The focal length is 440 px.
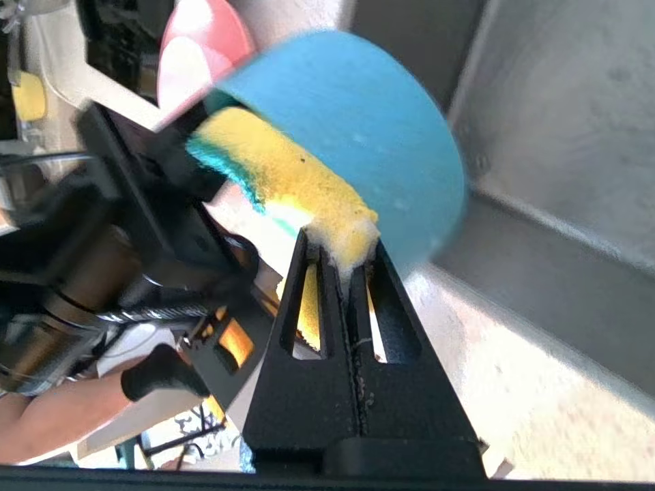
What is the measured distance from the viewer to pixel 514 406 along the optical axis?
33.1cm

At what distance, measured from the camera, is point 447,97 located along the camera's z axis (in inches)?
21.33

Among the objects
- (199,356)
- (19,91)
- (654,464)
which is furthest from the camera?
(19,91)

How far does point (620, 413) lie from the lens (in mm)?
283

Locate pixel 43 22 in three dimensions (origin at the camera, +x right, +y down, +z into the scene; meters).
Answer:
(-0.606, -0.477, 0.887)

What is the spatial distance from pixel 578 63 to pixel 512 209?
15.7cm

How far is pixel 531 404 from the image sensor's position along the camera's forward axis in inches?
12.66

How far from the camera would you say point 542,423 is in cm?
31.9

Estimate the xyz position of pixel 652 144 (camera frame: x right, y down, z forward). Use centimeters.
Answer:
(29.6, -9.2, 42.0)

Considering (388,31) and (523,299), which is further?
(388,31)

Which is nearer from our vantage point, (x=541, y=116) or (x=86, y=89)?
(x=541, y=116)

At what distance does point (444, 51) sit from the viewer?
0.496 metres

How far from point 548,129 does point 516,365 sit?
276 mm

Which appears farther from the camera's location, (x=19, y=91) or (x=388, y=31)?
(x=19, y=91)

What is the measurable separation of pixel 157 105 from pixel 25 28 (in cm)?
62.6

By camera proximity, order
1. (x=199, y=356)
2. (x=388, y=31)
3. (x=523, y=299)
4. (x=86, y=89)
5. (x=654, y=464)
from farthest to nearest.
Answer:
(x=86, y=89)
(x=199, y=356)
(x=388, y=31)
(x=523, y=299)
(x=654, y=464)

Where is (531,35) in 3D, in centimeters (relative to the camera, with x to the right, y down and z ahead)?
(21.1, -21.8, 47.0)

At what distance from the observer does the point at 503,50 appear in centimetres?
49.3

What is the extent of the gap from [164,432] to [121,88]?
194.5 centimetres

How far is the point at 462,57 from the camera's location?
1.710 ft

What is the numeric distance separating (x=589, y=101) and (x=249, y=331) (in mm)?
456

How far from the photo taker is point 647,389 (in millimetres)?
284

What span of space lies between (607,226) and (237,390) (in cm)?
45.5
